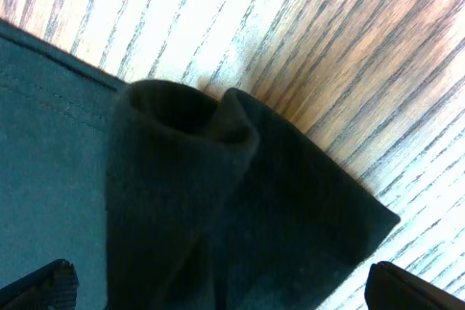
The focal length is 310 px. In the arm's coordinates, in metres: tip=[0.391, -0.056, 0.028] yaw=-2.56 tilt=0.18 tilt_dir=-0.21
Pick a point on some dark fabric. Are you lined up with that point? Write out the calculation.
Dark fabric: pixel (64, 154)
Where the gripper would land: (230, 229)
Offset right in the picture ≈ -0.071 m
Offset up in the picture ≈ 0.025 m
Picture right, in the arm's axes = (cos(yaw), sin(yaw)) = (cos(-2.56), sin(-2.56)) = (-0.836, -0.549)
Picture up, in the arm's axes = (-sin(yaw), cos(yaw)) = (0.549, -0.836)
Move = offset right × picture right + offset up × picture up = -0.071 × (-0.836, -0.549) + 0.025 × (0.549, -0.836) = (0.073, 0.018) m
Target = tip + move = (0.391, -0.056) + (0.073, 0.018) = (0.464, -0.038) m
Length of the move = √(0.073² + 0.018²) = 0.075 m
Lined up (within 0.02 m)? 0.075 ≥ 0.02, so no
